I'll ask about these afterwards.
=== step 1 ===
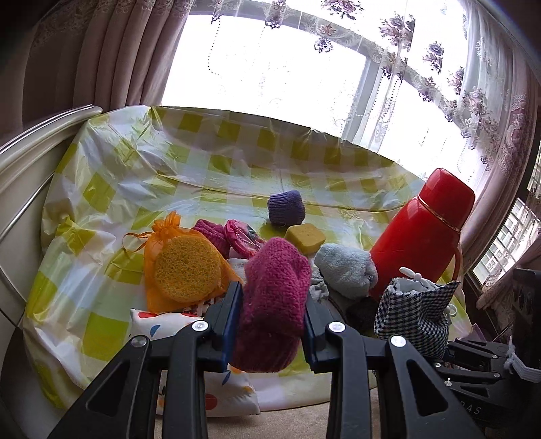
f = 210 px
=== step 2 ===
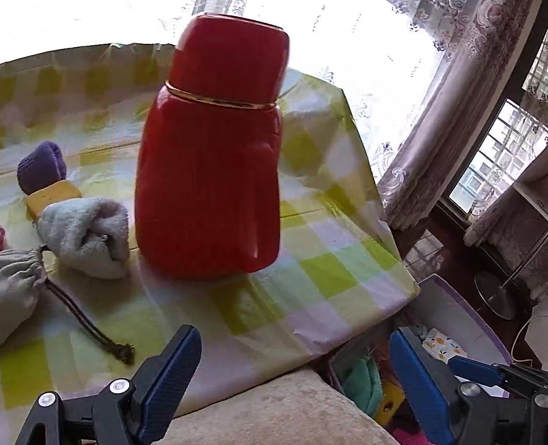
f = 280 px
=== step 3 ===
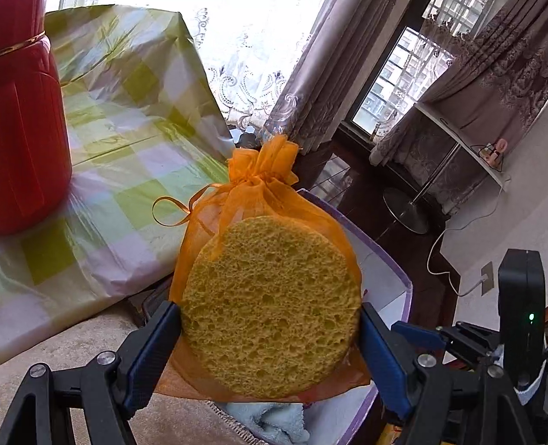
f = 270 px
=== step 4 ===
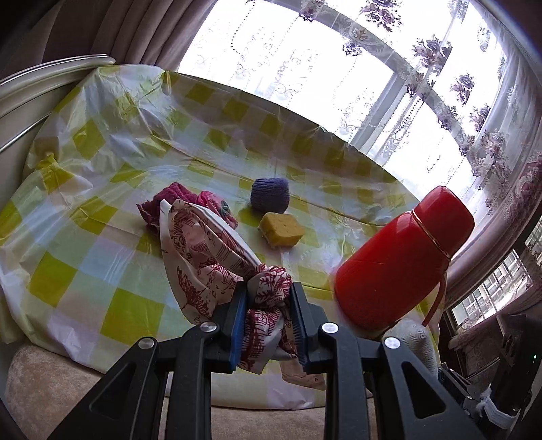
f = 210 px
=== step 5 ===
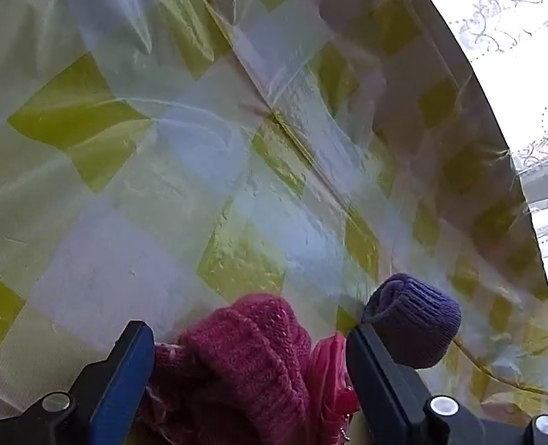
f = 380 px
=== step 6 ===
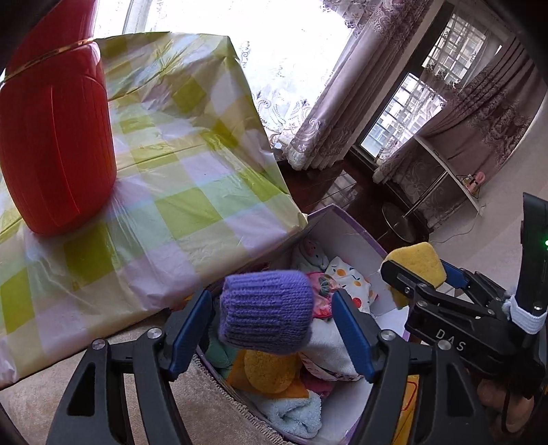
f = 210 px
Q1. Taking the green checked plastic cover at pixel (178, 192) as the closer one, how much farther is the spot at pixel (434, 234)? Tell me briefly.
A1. 1216 mm more distance.

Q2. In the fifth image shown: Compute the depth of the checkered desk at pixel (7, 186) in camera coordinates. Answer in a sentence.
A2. The camera is 114 mm from the checkered desk at pixel (7, 186).

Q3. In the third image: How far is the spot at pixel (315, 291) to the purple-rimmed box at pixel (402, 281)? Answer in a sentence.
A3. That's roughly 345 mm.

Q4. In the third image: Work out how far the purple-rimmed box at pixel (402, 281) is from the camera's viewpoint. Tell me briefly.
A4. Estimated at 376 mm.

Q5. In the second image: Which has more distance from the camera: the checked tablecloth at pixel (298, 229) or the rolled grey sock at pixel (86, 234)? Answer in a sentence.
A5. The checked tablecloth is deeper.

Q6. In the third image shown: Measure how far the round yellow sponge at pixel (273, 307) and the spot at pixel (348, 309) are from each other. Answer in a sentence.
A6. The distance is about 28 mm.

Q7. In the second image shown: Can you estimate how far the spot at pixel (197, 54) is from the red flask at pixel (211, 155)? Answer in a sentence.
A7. I get 74 mm.

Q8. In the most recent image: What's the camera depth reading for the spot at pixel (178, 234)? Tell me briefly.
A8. Estimated at 186 mm.

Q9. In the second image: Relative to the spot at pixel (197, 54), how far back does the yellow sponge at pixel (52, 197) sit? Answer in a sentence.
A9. It's 85 mm farther away.

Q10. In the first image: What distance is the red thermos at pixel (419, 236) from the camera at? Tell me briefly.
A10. Roughly 230 mm.

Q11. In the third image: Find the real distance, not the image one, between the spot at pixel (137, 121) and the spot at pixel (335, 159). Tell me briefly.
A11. Estimated: 1636 mm.

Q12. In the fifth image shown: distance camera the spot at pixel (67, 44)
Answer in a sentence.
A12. It's about 141 mm away.

